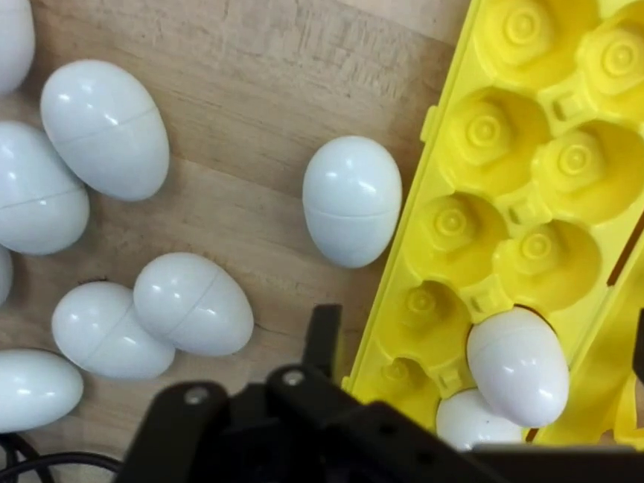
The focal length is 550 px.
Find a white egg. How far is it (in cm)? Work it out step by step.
Position in the image: (516, 356)
Endpoints: (498, 313), (541, 426)
Span in pixels = √((541 - 498)² + (426 - 313)²) = 121 px
Real span ≈ 5.5 cm
Distance from the camera = focal length × real span / span in pixels = 550 × 5.5 / 121 = 25.0 cm
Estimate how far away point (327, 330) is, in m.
0.136
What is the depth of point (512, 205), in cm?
24.0
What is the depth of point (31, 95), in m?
0.260
